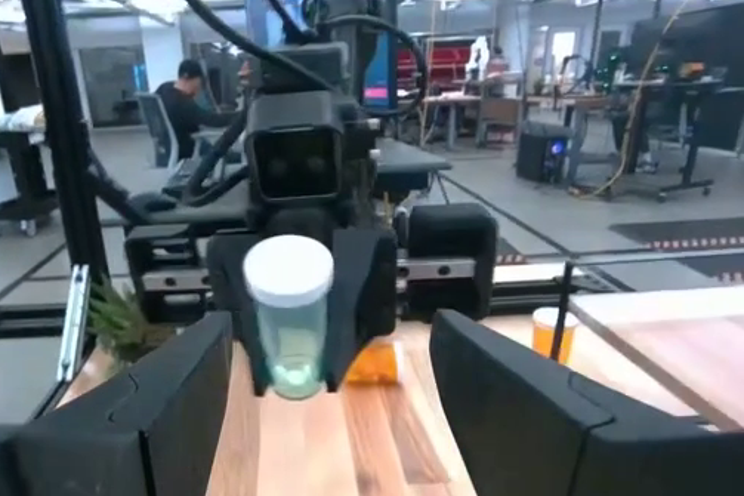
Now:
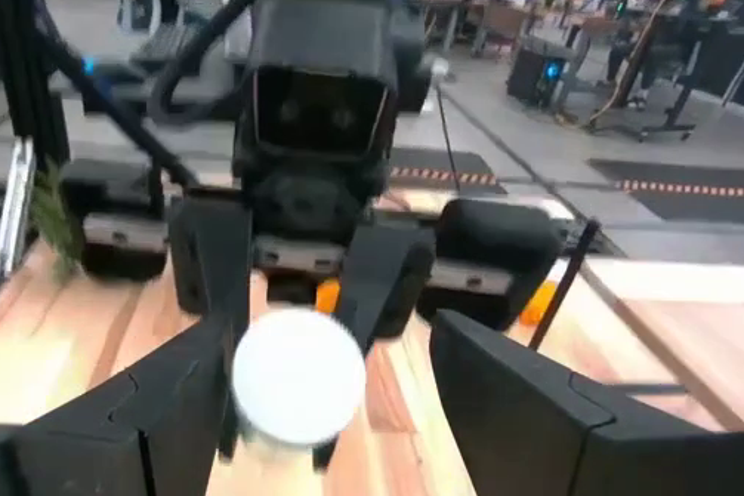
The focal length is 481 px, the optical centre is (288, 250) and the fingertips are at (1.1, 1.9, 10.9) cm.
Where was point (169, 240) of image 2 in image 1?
[207, 278]
